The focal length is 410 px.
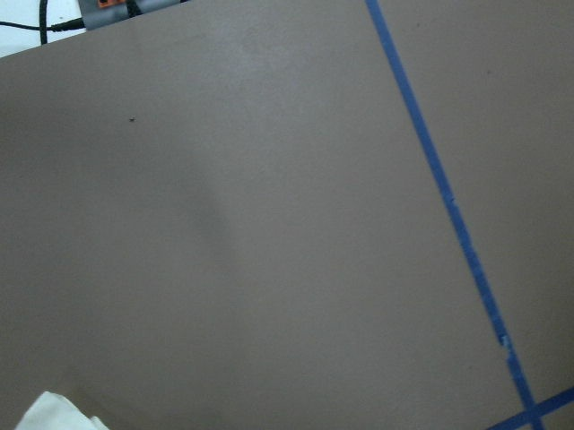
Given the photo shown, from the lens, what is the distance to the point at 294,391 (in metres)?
0.299

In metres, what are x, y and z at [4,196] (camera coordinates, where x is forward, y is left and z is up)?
(0.297, 0.204, 0.012)

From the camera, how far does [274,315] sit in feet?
0.998

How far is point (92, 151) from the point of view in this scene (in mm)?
307

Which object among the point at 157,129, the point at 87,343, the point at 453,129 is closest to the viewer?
the point at 87,343

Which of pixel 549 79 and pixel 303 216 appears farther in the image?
pixel 549 79

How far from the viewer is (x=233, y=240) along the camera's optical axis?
1.012 ft

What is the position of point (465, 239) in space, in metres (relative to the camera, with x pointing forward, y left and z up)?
(0.325, -0.139, -0.020)

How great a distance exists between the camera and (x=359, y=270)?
0.314m

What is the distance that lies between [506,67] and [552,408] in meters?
0.275

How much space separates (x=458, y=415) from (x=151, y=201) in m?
0.278

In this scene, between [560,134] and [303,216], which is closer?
[303,216]

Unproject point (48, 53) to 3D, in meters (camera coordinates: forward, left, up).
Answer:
(0.313, 0.181, 0.122)

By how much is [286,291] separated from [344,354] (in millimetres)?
63

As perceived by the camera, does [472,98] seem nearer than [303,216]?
No

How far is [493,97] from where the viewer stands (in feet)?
1.125

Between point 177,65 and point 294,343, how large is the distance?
0.752ft

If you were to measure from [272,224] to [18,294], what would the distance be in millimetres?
185

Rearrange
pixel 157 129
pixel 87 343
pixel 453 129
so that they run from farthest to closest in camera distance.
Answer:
pixel 453 129
pixel 157 129
pixel 87 343

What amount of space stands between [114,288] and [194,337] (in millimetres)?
67

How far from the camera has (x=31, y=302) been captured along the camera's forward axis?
29.0cm

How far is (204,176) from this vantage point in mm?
313

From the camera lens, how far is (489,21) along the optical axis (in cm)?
35.2
